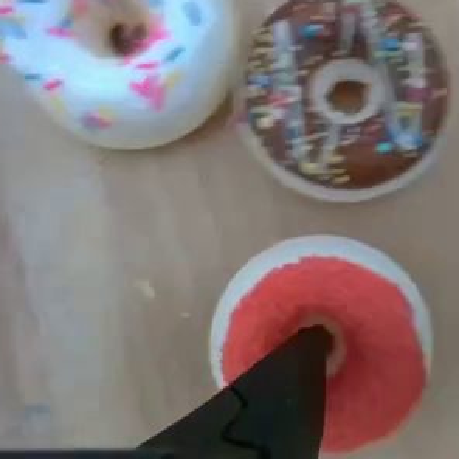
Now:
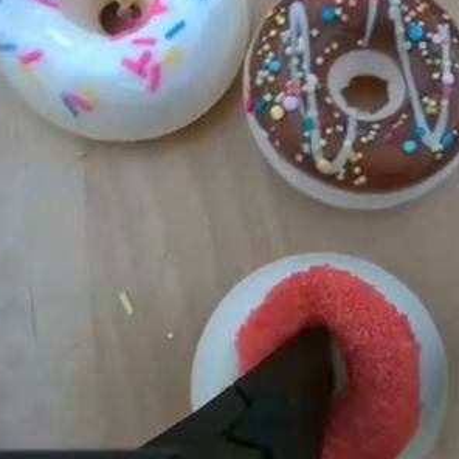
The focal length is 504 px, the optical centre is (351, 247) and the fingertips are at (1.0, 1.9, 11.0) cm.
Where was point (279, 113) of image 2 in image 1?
[268, 124]
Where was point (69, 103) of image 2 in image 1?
[87, 121]
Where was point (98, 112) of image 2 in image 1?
[113, 128]
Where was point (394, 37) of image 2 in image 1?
[369, 49]
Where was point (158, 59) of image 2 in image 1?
[161, 82]
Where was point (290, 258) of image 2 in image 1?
[288, 242]
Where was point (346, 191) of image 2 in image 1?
[332, 188]
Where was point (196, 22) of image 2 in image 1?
[192, 46]
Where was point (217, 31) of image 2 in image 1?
[211, 53]
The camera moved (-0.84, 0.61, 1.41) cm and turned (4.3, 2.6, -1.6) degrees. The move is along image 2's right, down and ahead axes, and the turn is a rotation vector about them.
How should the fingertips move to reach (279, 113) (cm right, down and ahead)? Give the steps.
Match in image 1: (268, 124)
Lens distortion: small
Corrected for the turn = (268, 124) rotated by (-4.3, -2.6, 1.6) degrees = (249, 160)
Disparity in y = 160 − 113 = 47 px
Pixels from centre = 160 − 247 = -87 px
Depth = (focal length × move down − pixels from centre × move ahead) / disparity = (504 × 0.61 − (-87) × 1.41) / 47 = (307.44 − (-122.67)) / 47 = 430.11 / 47 = 9.2 cm
Right of the camera = (x − centre x) × depth / focal length = (279 − 351) × 9.2 / 504 = -1.3 cm
Down from the camera = (y − centre y) × depth / focal length = (113 − 247) × 9.2 / 504 = -2.4 cm
From the fingertips = (right, down, depth) − fingertips = (-1.3, -2.4, 9.2) − (1.0, 1.9, 11.0) = (-2.3, -4.3, -1.8) cm
Between the fingers? no
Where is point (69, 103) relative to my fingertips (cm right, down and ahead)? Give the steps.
Match in image 1: (87, 121)
Lens distortion: small
Corrected for the turn = (87, 121) rotated by (-4.3, -2.6, 1.6) degrees = (65, 150)
Disparity in y = 150 − 103 = 47 px
Pixels from centre = 150 − 247 = -97 px
Depth = (focal length × move down − pixels from centre × move ahead) / disparity = (504 × 0.61 − (-97) × 1.41) / 47 = (307.44 − (-136.77)) / 47 = 444.21 / 47 = 9.5 cm
Right of the camera = (x − centre x) × depth / focal length = (69 − 351) × 9.5 / 504 = -5.3 cm
Down from the camera = (y − centre y) × depth / focal length = (103 − 247) × 9.5 / 504 = -2.7 cm
From the fingertips = (right, down, depth) − fingertips = (-5.3, -2.7, 9.5) − (1.0, 1.9, 11.0) = (-6.3, -4.6, -1.5) cm
Between the fingers? no
